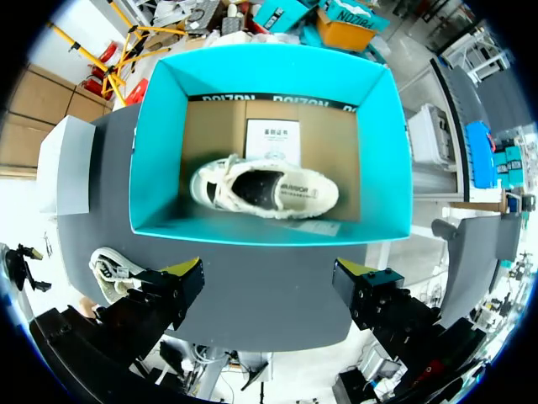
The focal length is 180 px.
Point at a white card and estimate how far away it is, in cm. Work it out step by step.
Position in the image: (271, 138)
Edges: (246, 140), (299, 143)
Size in the image = √((299 - 246)² + (143 - 140)²) = 53 px
Real size ≈ 10.7 cm
Distance = focal length × real size / size in the image = 180 × 10.7 / 53 = 36.3 cm
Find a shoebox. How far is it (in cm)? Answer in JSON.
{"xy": [197, 113], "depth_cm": 33.8}
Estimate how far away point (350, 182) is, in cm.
34.5
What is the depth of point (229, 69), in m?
0.245
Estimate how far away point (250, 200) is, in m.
0.273
